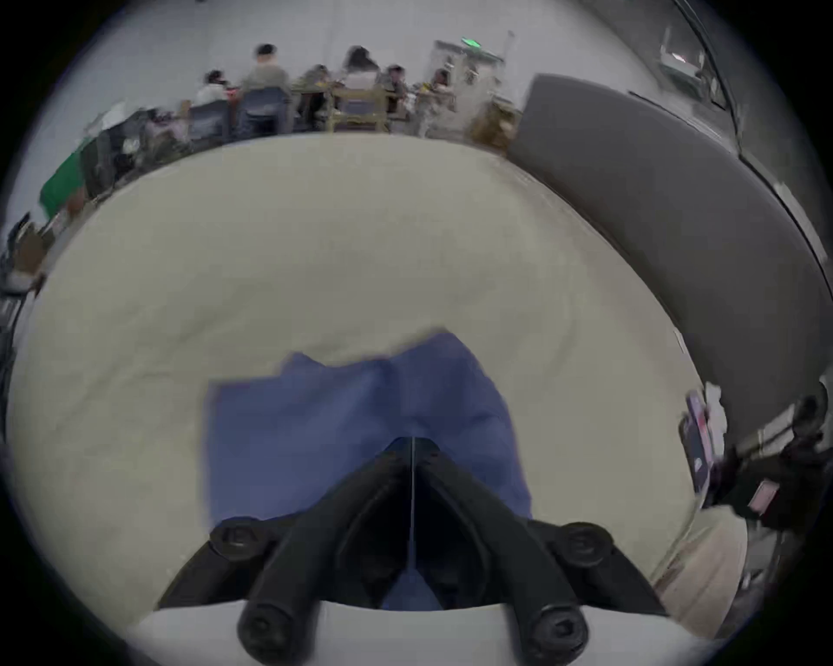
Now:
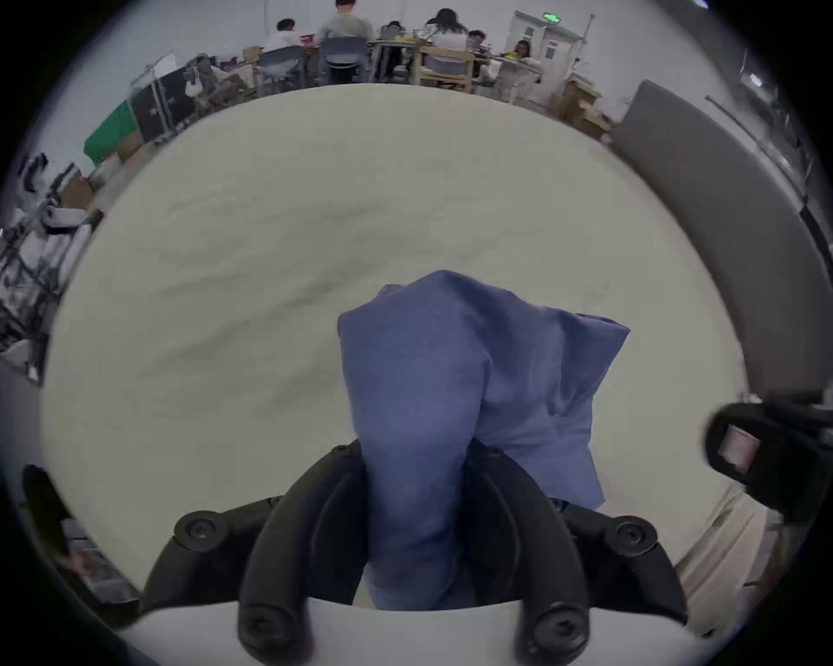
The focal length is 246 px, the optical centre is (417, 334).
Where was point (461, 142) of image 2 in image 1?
[259, 193]
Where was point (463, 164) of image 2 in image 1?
[241, 220]
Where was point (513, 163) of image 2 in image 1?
[307, 196]
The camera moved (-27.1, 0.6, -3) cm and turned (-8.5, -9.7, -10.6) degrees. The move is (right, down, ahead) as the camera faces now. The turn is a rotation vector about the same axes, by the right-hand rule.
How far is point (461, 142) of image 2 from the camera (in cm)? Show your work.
In image 1: (259, 193)
Lens distortion: too large to triangulate
Depth: about 38.6 cm
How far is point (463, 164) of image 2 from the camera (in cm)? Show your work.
In image 1: (241, 220)
Lens distortion: too large to triangulate
Depth: about 34.9 cm
